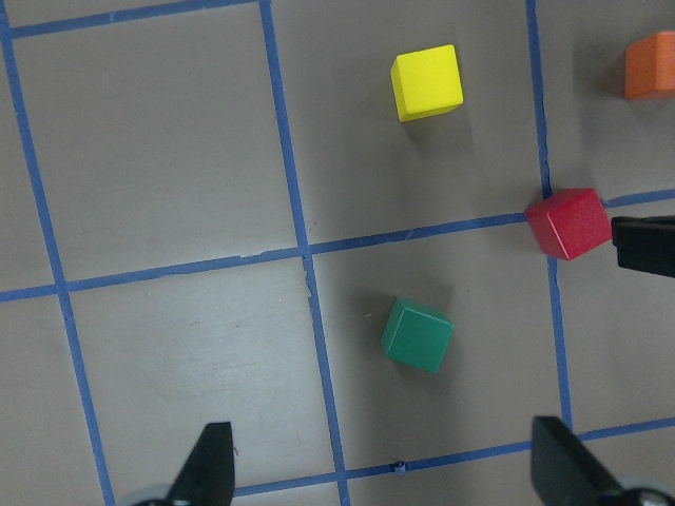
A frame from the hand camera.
Does the gap between the lens and the surface at (114, 95) exceed 70 centimetres? Yes or no? No.
Depth to the surface at (158, 440), please. About 50.1 centimetres.
Can you tell how far the surface at (246, 224) is from the camera? About 47.5 centimetres.
